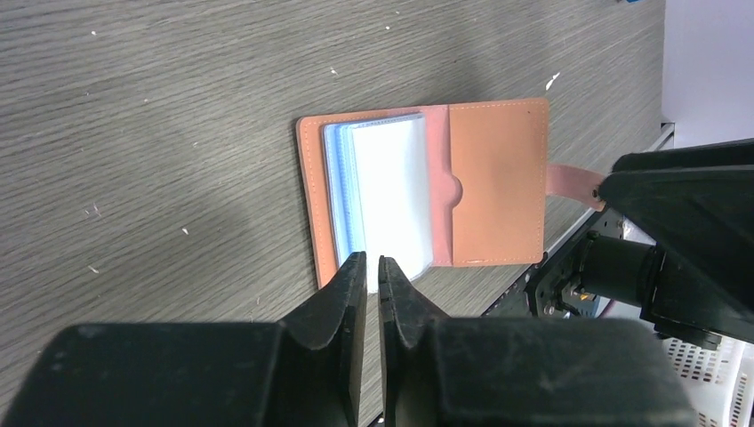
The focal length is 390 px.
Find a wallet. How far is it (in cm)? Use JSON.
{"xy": [491, 175], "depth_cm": 23.4}
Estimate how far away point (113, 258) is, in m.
0.15
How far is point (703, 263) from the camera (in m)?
0.17
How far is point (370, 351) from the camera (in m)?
0.24
